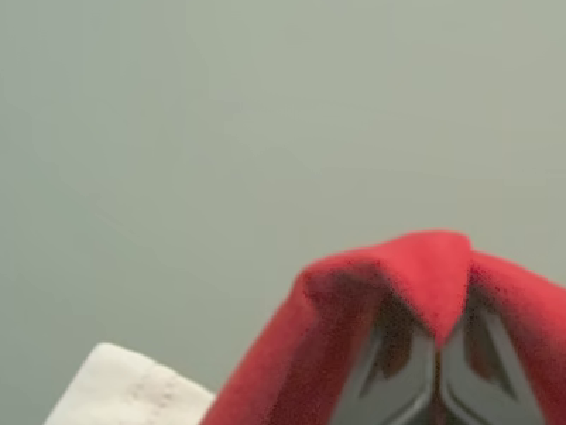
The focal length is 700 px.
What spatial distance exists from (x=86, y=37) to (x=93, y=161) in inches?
4.24

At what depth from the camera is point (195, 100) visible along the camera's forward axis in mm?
617

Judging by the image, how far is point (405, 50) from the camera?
557mm

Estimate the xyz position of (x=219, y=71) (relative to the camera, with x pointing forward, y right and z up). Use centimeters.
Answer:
(60.5, -5.1, 11.8)

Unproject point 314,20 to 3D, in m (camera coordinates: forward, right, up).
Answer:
(0.572, 0.026, 0.156)

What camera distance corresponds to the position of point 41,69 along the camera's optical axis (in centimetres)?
65.1

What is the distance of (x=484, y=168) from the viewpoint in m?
0.56

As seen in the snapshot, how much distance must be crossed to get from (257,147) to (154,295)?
0.574ft

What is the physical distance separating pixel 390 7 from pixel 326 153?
0.428 ft

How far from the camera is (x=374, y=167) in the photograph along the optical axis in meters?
0.58

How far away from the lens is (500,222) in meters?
0.56

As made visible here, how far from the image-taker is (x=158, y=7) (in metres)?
0.61

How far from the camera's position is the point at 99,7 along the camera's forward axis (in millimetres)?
621

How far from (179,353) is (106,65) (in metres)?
0.27

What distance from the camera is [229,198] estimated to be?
0.63 meters

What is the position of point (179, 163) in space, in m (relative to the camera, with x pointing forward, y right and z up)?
(0.634, -0.088, 0.043)
